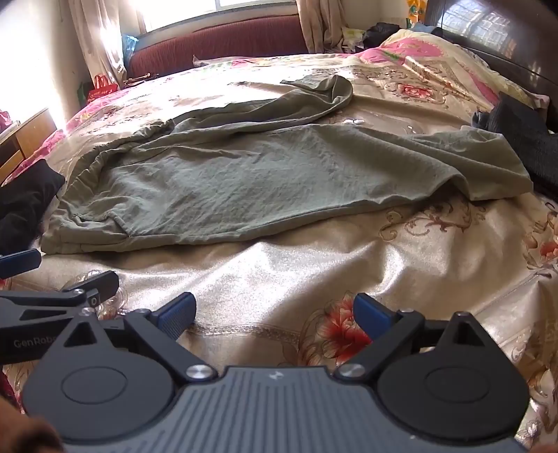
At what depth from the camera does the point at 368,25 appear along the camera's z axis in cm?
163.0

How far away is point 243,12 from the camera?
5.426 ft

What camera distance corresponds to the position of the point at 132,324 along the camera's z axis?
72 millimetres

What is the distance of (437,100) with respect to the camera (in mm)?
481

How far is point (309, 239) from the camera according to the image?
223mm

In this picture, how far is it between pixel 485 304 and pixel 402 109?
1.413 feet

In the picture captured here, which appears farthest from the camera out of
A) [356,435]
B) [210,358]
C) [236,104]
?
[236,104]

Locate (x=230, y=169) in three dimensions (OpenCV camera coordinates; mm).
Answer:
(-55, -78, 307)

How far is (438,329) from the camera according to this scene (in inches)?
2.94

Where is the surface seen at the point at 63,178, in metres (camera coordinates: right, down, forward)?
(-0.417, -0.108, 0.378)

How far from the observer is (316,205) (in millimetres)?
248

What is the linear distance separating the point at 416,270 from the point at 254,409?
0.590 ft

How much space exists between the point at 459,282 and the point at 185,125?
1.573 feet

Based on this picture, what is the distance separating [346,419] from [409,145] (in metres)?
0.305

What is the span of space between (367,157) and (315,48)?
2.084m

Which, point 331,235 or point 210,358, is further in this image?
point 331,235

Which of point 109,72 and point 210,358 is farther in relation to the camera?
point 109,72

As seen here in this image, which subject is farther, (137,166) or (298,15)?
(298,15)

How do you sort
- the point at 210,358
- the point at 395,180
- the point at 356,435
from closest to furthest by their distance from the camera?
the point at 356,435, the point at 210,358, the point at 395,180

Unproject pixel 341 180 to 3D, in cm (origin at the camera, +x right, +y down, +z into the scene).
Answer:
(6.9, -5.6, 26.3)

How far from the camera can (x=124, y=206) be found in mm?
250

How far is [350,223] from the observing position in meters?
0.228

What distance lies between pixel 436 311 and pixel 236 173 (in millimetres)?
254
